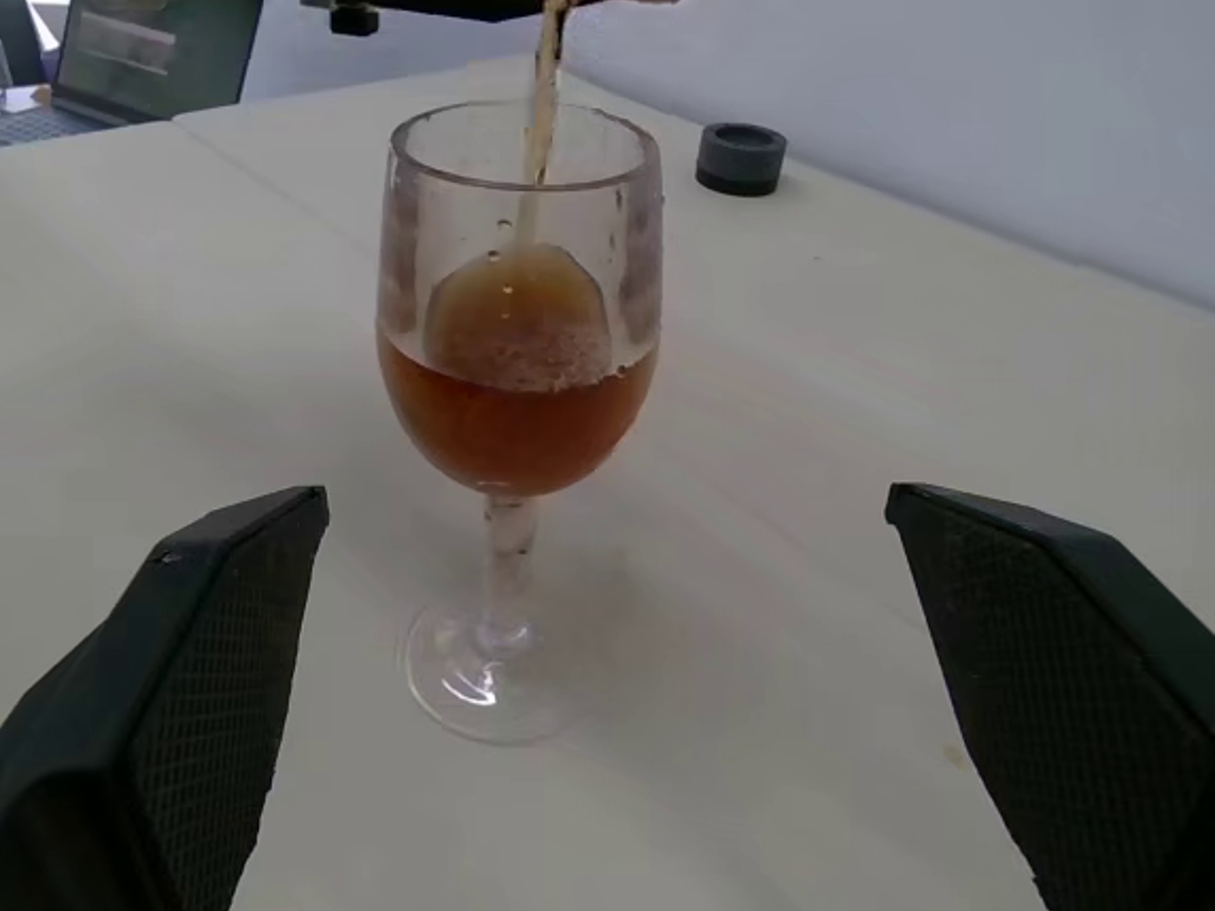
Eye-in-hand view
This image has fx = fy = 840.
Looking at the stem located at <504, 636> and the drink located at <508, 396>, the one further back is the stem.
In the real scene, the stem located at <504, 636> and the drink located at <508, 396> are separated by 13.2 centimeters, point to point.
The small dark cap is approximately 6.3 centimeters in width.
